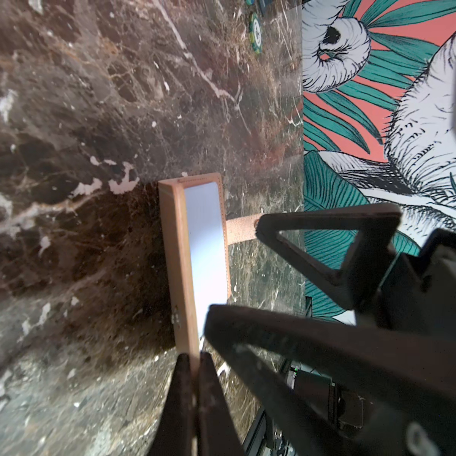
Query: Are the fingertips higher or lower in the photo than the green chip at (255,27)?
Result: lower
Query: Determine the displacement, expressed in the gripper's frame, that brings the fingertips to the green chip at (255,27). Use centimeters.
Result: 7.8 cm right; 14.3 cm up; 30.4 cm forward
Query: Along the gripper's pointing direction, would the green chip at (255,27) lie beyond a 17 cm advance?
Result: yep
